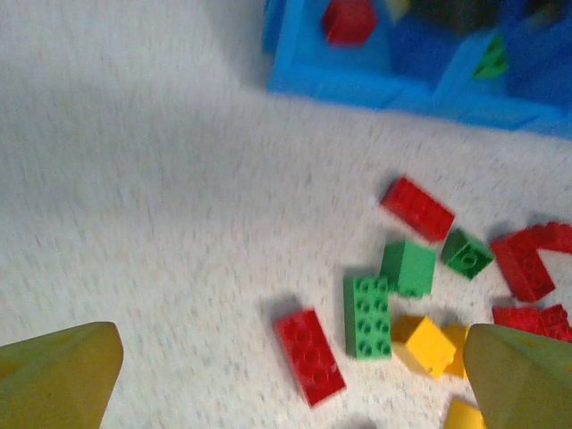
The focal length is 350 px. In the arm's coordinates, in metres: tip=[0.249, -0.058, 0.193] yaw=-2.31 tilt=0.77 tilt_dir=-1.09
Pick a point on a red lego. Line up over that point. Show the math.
Red lego: pixel (300, 334)
Where the gripper would land: (217, 314)
Offset right in the image ≈ 0.059 m
Offset up in the image ≈ -0.015 m
Image right, in the arm's axes = (cos(yaw), sin(yaw)) = (cos(-2.31), sin(-2.31)) = (-0.674, -0.739)
Image up, in the arm's axes = (-sin(yaw), cos(yaw)) = (0.739, -0.674)
Move = offset right × image right + offset up × image up = 0.059 × (-0.674, -0.739) + (-0.015) × (0.739, -0.674) = (-0.051, -0.033) m
New position = tip + move = (0.249, -0.058) + (-0.051, -0.033) = (0.198, -0.091) m
Distance to move = √((-0.051)² + (-0.033)²) = 0.061 m
Lined up before moving (within 0.02 m)? 0.061 ≥ 0.02, so no
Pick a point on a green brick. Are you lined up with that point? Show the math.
Green brick: pixel (366, 294)
Where the gripper would land: (217, 314)
Offset right in the image ≈ 0.117 m
Offset up in the image ≈ 0.015 m
Image right, in the arm's axes = (cos(yaw), sin(yaw)) = (cos(-2.31), sin(-2.31)) = (-0.674, -0.739)
Image up, in the arm's axes = (-sin(yaw), cos(yaw)) = (0.739, -0.674)
Move = offset right × image right + offset up × image up = 0.117 × (-0.674, -0.739) + 0.015 × (0.739, -0.674) = (-0.068, -0.097) m
New position = tip + move = (0.249, -0.058) + (-0.068, -0.097) = (0.181, -0.155) m
Distance to move = √((-0.068)² + (-0.097)²) = 0.118 m
Lined up (within 0.02 m)? 0.118 ≥ 0.02, so no
